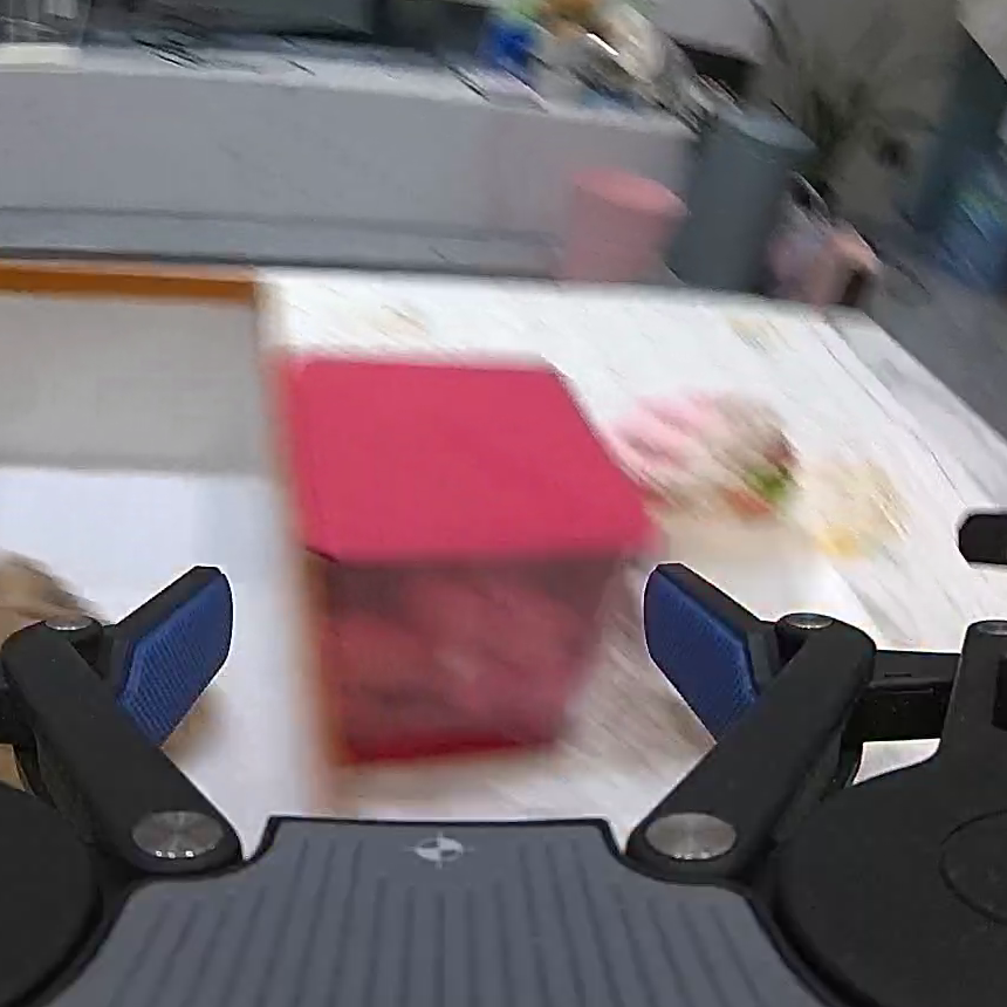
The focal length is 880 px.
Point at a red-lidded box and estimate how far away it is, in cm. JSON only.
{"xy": [468, 522], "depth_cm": 25.6}
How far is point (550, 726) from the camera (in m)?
0.316
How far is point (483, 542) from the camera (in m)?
0.250
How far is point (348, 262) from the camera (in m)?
1.659
